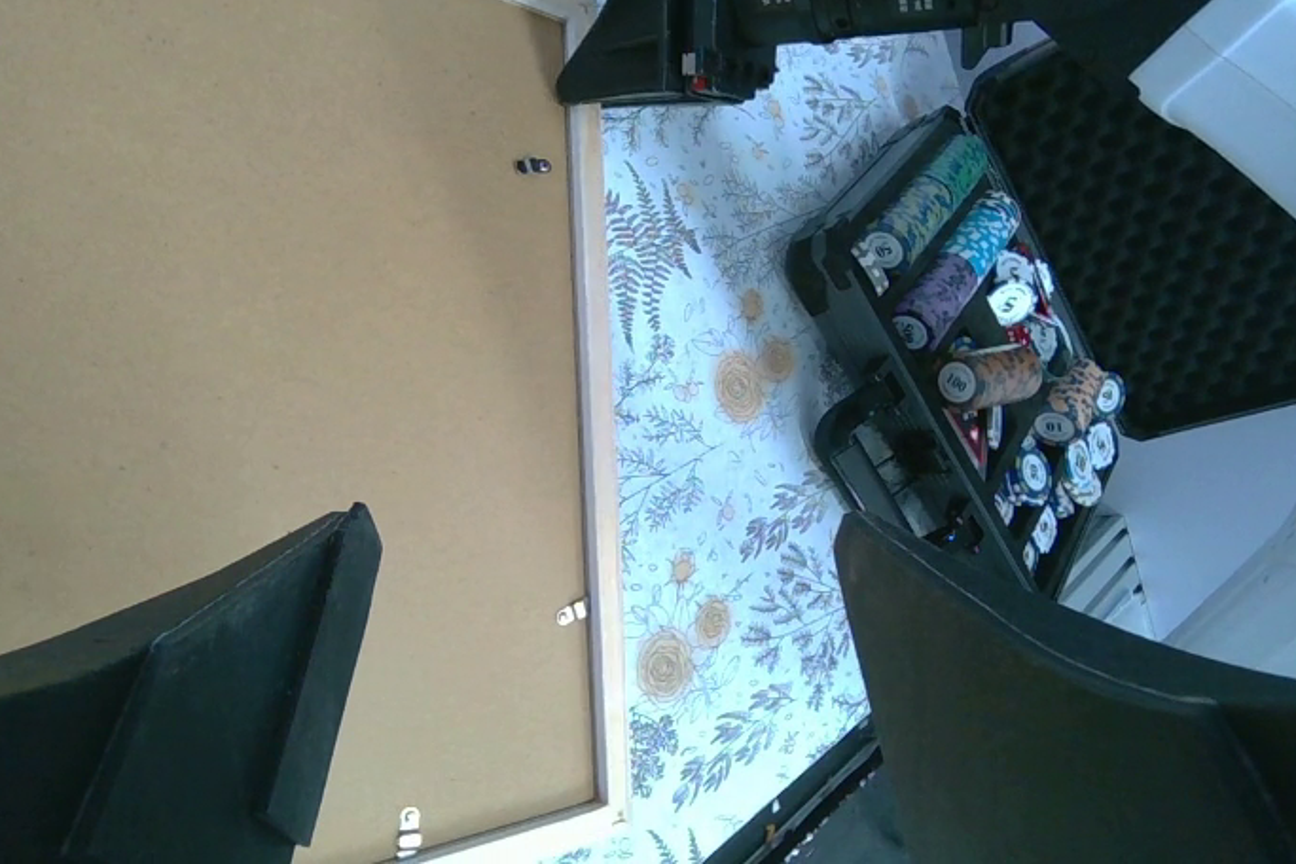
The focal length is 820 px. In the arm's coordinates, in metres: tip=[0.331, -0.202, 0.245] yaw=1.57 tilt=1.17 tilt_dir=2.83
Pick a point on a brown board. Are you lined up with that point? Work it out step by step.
Brown board: pixel (190, 252)
Going straight down, the gripper lands at: (276, 550)
Gap right in the picture ≈ -0.044 m
Gap up in the picture ≈ 0.117 m
Picture right, in the arm's axes = (cos(yaw), sin(yaw)) = (cos(1.57), sin(1.57)) = (0.001, 1.000)
Picture up, in the arm's axes = (-sin(yaw), cos(yaw)) = (-1.000, 0.001)
Move = gap right × picture right + gap up × picture up = -0.044 × (0.001, 1.000) + 0.117 × (-1.000, 0.001) = (-0.117, -0.044) m
Target = tip + move = (0.331, -0.202) + (-0.117, -0.044) = (0.214, -0.246) m
Length of the move = √((-0.117)² + (-0.044)²) = 0.125 m
Lined up (within 0.02 m)? 0.125 ≥ 0.02, so no
